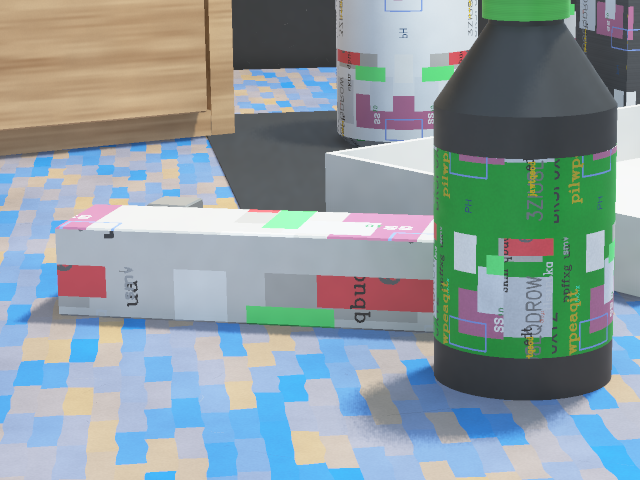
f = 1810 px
nearer the camera? the bottle at pixel column 524, row 212 or the box at pixel column 248, row 267 -> The bottle.
Find the depth of the spot at pixel column 47, row 225. -> 90.5cm.
What's the distance to the spot at pixel column 99, row 367 from the camera position? -> 66.4cm.
Which of the spot at pixel column 169, row 301 and the spot at pixel column 34, row 46 is the camera farther from? -> The spot at pixel column 34, row 46.
What's the depth to the spot at pixel column 67, row 312? -> 73.5cm.
Report the depth value at the spot at pixel column 306, row 288. -> 70.9cm.
